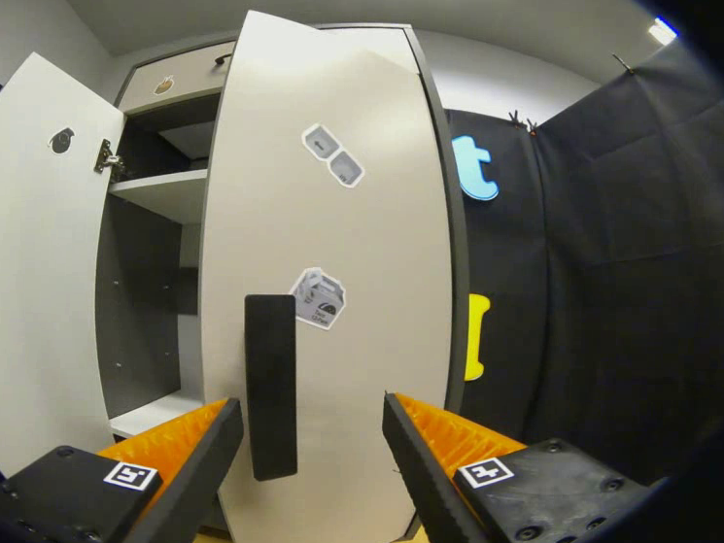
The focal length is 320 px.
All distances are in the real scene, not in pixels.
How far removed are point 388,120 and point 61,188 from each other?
42.4 cm

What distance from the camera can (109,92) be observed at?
100.2cm

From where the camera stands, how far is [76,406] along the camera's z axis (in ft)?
0.823

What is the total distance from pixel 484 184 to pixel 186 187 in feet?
3.140

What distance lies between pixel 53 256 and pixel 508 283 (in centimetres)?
114.8

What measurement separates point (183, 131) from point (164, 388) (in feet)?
1.963

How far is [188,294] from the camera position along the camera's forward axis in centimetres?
58.9

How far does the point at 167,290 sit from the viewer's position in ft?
1.795

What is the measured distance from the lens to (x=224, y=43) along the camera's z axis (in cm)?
35.7

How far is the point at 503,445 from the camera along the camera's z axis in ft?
0.285

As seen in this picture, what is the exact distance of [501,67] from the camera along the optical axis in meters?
1.257

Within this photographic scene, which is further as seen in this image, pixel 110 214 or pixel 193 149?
pixel 193 149

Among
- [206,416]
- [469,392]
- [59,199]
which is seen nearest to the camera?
[206,416]

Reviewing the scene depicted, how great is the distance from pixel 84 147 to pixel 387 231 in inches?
17.10

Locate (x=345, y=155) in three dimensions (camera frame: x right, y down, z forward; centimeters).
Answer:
(-1.2, -12.2, 27.1)

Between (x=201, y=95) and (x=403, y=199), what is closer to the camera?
(x=403, y=199)

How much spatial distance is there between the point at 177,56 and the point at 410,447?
2.176 feet

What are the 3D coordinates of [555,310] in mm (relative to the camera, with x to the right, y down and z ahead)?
(692, 158, 940)

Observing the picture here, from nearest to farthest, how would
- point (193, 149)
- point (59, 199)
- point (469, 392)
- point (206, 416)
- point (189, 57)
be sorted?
point (206, 416), point (59, 199), point (189, 57), point (193, 149), point (469, 392)

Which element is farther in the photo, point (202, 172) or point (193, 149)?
point (193, 149)

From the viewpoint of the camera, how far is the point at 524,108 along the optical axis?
1.185 metres

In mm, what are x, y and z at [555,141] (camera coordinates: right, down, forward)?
(801, -558, 961)

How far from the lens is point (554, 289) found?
960mm
